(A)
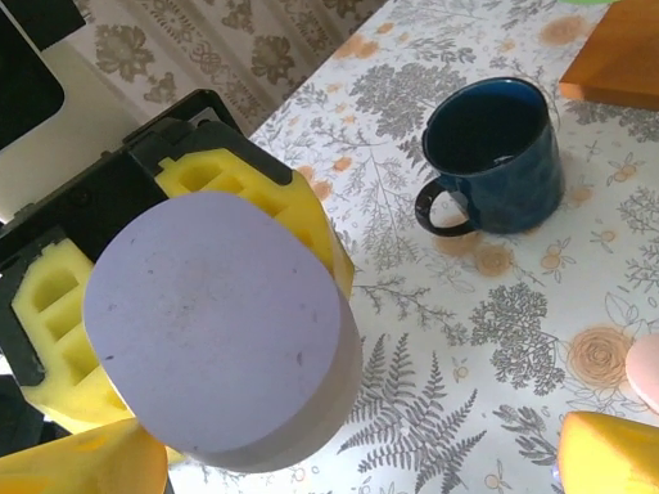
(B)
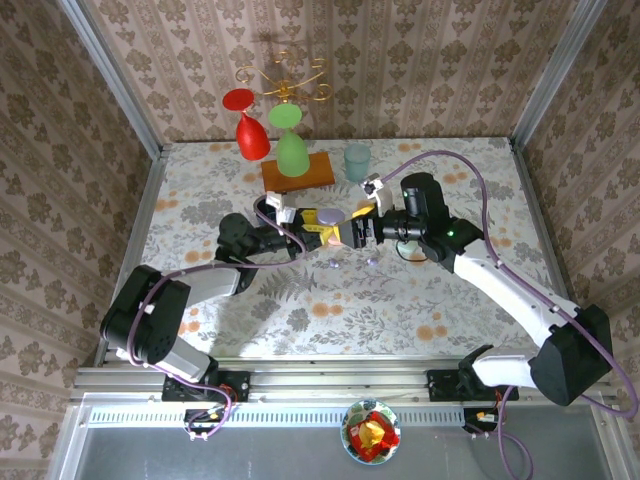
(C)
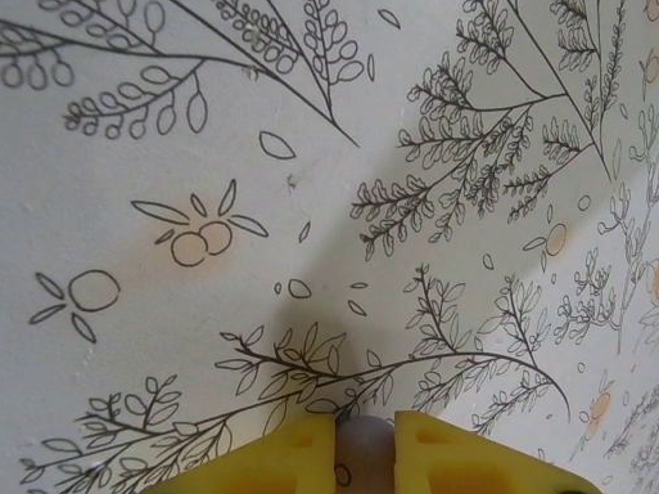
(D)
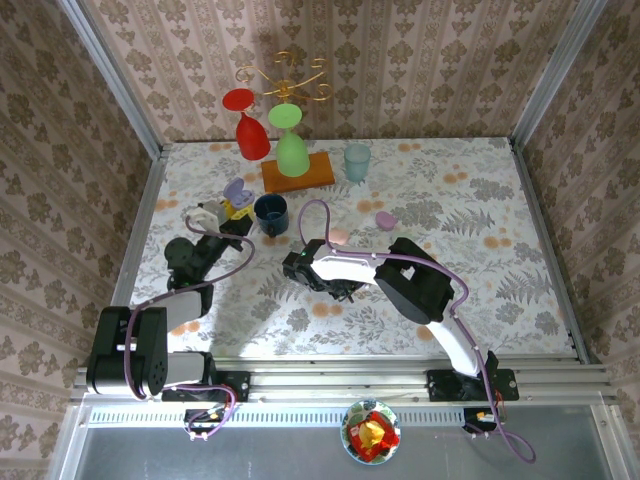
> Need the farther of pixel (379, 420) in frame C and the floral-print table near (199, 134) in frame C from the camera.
pixel (379, 420) in frame C
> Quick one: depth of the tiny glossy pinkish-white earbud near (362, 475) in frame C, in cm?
Roughly 8.8 cm.
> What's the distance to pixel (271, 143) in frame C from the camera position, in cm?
I'd say 7.2 cm.
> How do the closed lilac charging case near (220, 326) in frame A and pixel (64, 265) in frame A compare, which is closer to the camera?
The closed lilac charging case near (220, 326) in frame A is nearer.
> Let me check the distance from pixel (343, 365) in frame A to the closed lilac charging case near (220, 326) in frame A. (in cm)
Around 2.2 cm.
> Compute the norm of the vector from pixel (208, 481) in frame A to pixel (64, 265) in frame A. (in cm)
34.7 cm
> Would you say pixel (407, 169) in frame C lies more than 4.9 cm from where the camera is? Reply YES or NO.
YES.
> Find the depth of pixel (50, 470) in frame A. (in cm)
The camera is 7.4 cm from pixel (50, 470) in frame A.
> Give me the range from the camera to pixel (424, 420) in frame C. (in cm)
The depth is 8.5 cm.
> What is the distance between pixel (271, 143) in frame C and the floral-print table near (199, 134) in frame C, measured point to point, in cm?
It comes to 1.1 cm.
